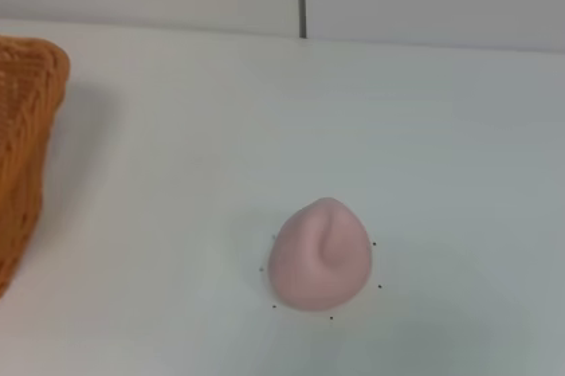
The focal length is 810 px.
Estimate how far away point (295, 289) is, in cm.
47.6
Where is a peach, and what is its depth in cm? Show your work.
Pixel: (321, 255)
Opposite edges: (273, 289), (364, 228)
Size in pixels = √((364 − 273)² + (289 − 228)²) = 110 px
Real size ≈ 6.6 cm
Depth = focal length × real size ÷ size in pixels = 810 × 6.6 ÷ 110 = 48.6 cm
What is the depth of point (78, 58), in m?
0.678
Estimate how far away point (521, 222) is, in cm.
52.6
